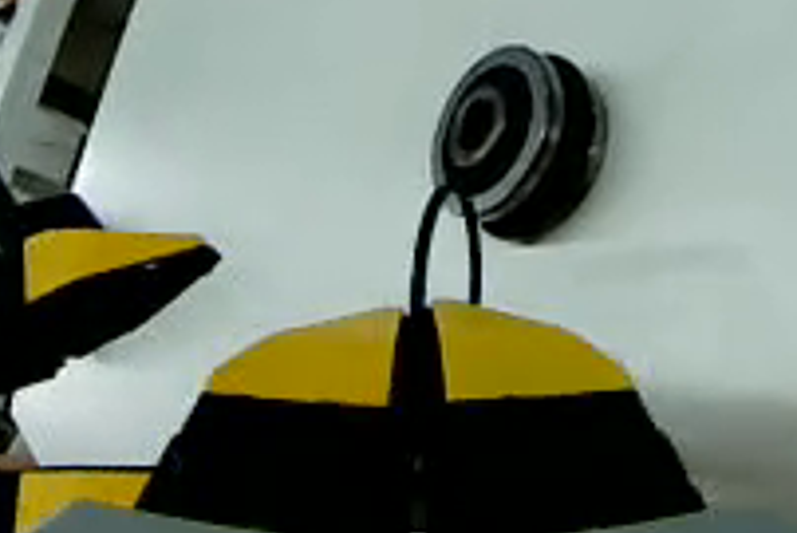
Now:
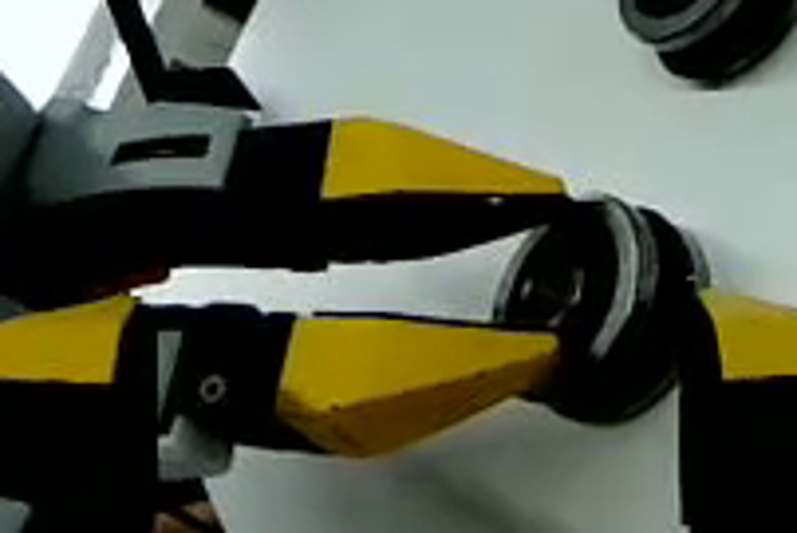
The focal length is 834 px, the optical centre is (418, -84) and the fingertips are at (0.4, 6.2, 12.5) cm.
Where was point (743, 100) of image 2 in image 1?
[559, 251]
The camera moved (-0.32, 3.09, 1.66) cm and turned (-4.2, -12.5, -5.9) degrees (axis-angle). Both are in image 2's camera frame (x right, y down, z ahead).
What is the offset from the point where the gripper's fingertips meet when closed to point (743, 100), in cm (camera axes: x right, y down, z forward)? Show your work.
In image 1: (559, 251)
Lens distortion: too large to triangulate
Estimated depth ~ 15.0 cm
Right of the camera ~ 6.3 cm
Down from the camera ~ 3.6 cm
Offset = (right, down, depth) - fingertips = (6.3, 3.6, 15.0) - (0.4, 6.2, 12.5) = (5.9, -2.6, 2.5) cm
If I closed now, would that point be between the fingertips? no
